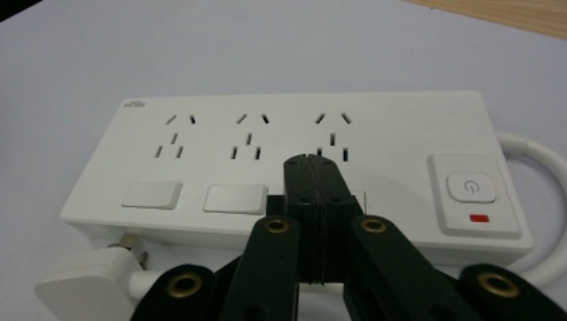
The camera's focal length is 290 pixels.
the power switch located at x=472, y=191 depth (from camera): 12.0cm
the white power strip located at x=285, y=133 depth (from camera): 15.4cm
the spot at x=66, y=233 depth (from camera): 16.9cm
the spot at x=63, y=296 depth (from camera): 11.7cm
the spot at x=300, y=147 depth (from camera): 14.8cm
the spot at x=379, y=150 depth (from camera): 14.0cm
